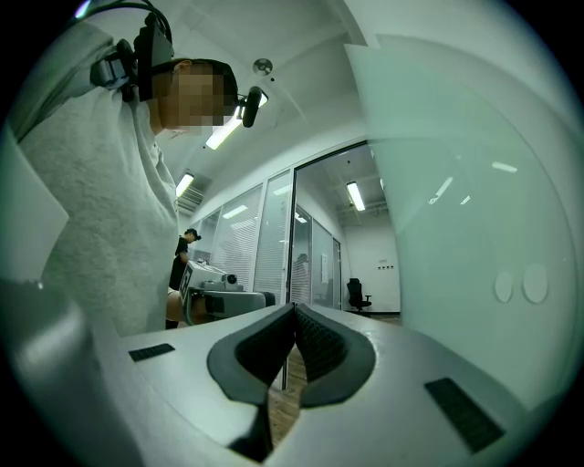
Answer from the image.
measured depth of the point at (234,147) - 2.67 m
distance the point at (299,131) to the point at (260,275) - 2.00 m
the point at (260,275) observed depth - 1.33 m
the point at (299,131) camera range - 1.74 m
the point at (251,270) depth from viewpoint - 1.42 m
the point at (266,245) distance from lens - 1.40 m
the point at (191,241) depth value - 1.99 m
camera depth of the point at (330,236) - 3.65 m
